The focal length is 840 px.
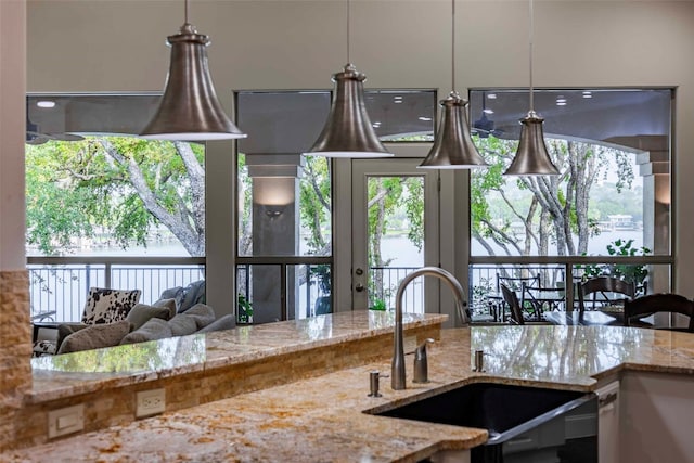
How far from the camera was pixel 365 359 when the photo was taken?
3.41 metres

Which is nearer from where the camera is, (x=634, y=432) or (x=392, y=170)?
(x=634, y=432)

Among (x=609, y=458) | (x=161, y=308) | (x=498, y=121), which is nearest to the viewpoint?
(x=609, y=458)

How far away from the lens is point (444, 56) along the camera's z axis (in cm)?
800

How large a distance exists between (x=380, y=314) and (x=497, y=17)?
4943 millimetres

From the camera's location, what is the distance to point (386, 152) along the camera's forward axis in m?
3.02

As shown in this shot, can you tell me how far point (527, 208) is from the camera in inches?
319

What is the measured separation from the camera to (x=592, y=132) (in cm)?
809

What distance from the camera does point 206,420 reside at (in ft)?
8.07

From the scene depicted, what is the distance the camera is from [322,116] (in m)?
8.16

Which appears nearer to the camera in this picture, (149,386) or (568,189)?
(149,386)

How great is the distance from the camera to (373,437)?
2283 millimetres

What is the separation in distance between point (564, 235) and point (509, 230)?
538 millimetres

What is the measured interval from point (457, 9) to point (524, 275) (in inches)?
104

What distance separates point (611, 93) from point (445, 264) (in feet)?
7.58

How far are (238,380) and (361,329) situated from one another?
2.56 feet

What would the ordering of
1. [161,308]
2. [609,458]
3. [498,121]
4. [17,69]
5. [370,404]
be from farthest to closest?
[498,121] > [161,308] > [609,458] > [370,404] > [17,69]

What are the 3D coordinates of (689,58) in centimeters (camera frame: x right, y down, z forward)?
(326, -165, 800)

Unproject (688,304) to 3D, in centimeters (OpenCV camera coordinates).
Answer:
(232, 50, 572)

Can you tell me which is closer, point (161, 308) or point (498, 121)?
point (161, 308)

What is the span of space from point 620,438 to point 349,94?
1849 millimetres

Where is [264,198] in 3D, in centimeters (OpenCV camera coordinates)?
(-81, -32, 821)

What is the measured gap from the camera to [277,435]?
229cm
